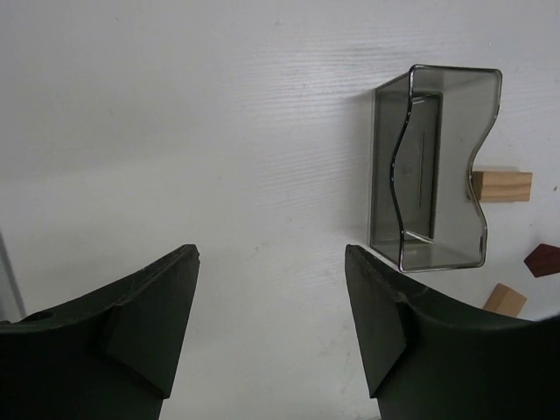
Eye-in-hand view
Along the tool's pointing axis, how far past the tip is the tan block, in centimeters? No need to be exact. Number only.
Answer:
15
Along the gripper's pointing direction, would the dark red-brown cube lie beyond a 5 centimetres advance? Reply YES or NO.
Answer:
YES
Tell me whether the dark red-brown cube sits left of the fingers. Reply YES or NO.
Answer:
NO
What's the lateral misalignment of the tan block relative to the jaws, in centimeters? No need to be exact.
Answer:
22 to the right
